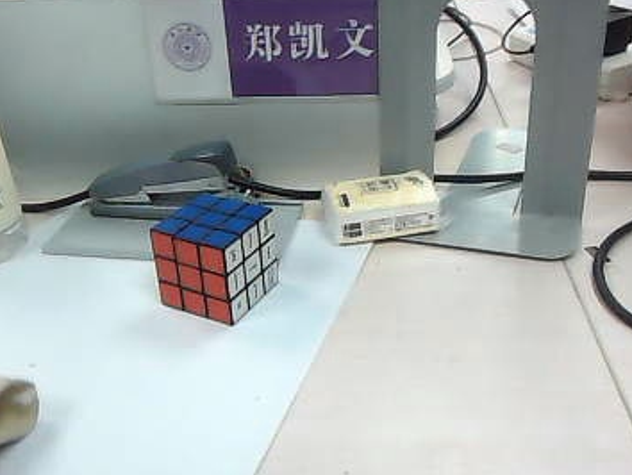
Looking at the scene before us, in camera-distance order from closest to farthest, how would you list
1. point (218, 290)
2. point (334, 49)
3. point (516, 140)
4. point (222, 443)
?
point (222, 443)
point (218, 290)
point (334, 49)
point (516, 140)

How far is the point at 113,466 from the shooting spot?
1.337 ft

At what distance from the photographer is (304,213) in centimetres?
63.1

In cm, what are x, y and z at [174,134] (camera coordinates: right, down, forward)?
(-11.3, -8.2, 64.3)

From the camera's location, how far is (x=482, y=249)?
22.32 inches

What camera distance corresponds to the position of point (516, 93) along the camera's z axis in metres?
0.824

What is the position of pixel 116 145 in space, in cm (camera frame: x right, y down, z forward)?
(-16.1, -7.5, 65.4)

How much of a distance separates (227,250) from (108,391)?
0.349 ft

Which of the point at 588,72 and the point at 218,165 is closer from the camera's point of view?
the point at 588,72

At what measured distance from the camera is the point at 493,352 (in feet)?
1.550

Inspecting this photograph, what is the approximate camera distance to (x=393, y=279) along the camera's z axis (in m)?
0.544

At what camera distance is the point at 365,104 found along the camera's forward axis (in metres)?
0.611

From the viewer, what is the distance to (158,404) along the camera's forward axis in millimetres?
447

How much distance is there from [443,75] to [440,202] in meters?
0.154

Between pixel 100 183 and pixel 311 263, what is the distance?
0.186 m

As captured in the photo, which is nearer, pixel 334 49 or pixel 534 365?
pixel 534 365

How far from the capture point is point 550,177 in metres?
0.588

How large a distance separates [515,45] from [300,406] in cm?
57.8

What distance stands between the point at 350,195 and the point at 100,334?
20.2cm

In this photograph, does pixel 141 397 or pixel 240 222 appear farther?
pixel 240 222

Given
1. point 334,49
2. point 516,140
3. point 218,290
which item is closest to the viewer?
point 218,290

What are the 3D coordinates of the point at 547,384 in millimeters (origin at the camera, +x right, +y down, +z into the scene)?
(126, 80, 445)

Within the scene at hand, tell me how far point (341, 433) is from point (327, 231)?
21.0cm
